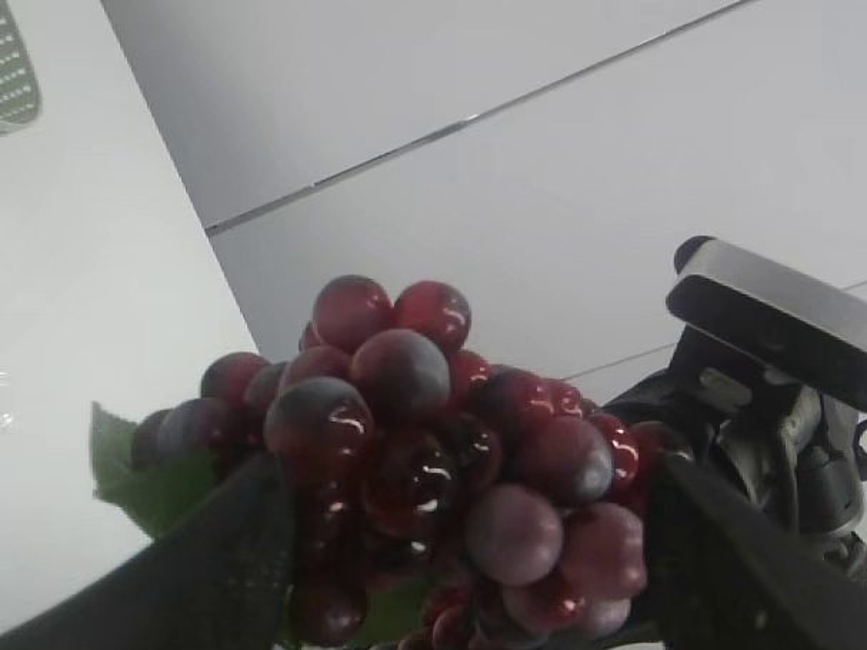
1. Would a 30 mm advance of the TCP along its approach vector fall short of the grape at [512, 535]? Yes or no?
no
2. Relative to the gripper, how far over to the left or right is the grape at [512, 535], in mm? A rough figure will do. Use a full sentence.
The lateral shift required before the jaws line up with the grape at [512, 535] is 8 mm to the right.
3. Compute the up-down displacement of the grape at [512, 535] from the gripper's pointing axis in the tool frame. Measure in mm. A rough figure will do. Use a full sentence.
Measured in the wrist cam image, the grape at [512, 535]'s vertical distance from the end effector's aim line is 12 mm down.
